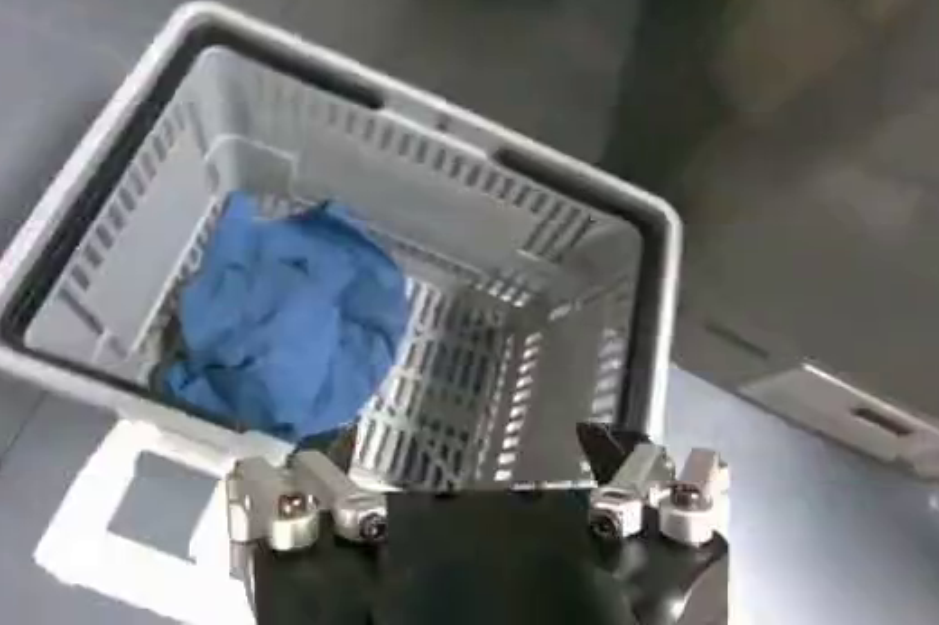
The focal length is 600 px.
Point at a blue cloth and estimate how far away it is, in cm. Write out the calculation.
Pixel: (327, 279)
Opposite edges: (189, 282), (395, 351)
Size in the image = sqrt((395 - 189)^2 + (351 - 282)^2) = 217 px
Actual size ≈ 19.5 cm
Distance from the camera = focal length * actual size / size in the image = 600 * 19.5 / 217 = 53.9 cm
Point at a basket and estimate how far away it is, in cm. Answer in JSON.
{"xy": [531, 244], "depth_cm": 55.3}
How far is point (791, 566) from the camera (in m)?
0.648
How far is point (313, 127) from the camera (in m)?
0.508
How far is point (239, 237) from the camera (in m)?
0.557
